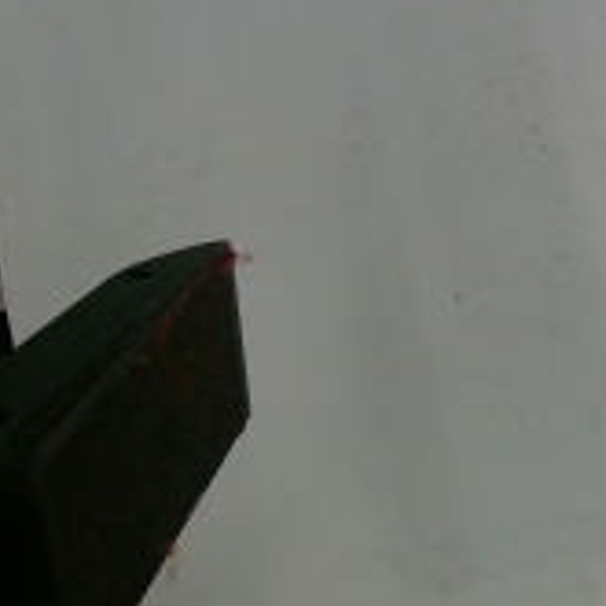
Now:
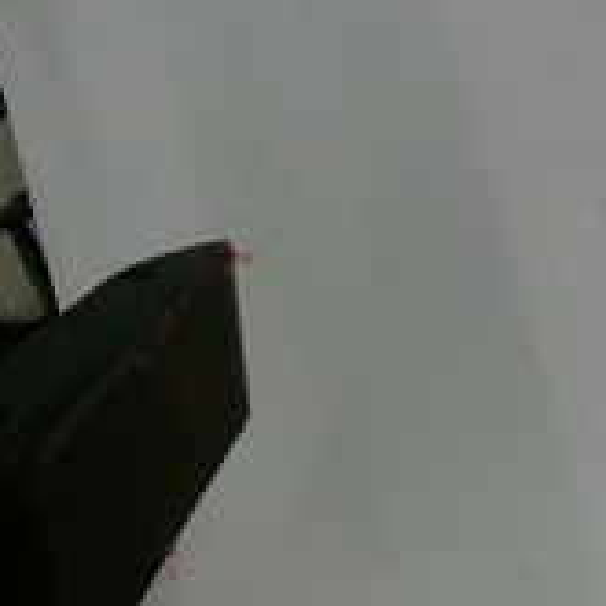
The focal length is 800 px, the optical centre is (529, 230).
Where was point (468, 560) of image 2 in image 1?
[387, 525]
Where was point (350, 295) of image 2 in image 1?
[278, 236]
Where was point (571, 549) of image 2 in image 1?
[495, 519]
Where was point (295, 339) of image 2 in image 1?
hidden
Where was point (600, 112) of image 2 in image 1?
[545, 45]
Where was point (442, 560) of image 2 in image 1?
[360, 523]
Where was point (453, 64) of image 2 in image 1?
out of view
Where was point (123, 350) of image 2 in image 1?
on the gripper
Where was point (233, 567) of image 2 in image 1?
hidden
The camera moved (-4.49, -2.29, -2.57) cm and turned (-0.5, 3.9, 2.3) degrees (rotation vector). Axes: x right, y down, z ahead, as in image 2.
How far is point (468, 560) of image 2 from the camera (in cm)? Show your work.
In image 1: (387, 525)
Lens distortion: small
Corrected for the turn = (387, 525) rotated by (0.5, -3.9, -2.3) degrees = (343, 528)
Shift in x = 343 − 468 = -125 px
Pixels from centre = 343 − 529 = -186 px
Depth = (focal length × move right − pixels from centre × move ahead) ÷ shift = (800 × (-4.49) − (-186) × (-2.57)) ÷ (-125) = (-3592 − 478.02) ÷ (-125) = -4070.02 ÷ (-125) = 32.6 cm
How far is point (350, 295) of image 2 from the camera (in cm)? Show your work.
In image 1: (278, 236)
Lens distortion: small
Corrected for the turn = (278, 236) rotated by (0.5, -3.9, -2.3) degrees = (217, 241)
Shift in x = 217 − 350 = -133 px
Pixels from centre = 217 − 529 = -312 px
Depth = (focal length × move right − pixels from centre × move ahead) ÷ shift = (800 × (-4.49) − (-312) × (-2.57)) ÷ (-133) = (-3592 − 801.84) ÷ (-133) = -4393.84 ÷ (-133) = 33.0 cm
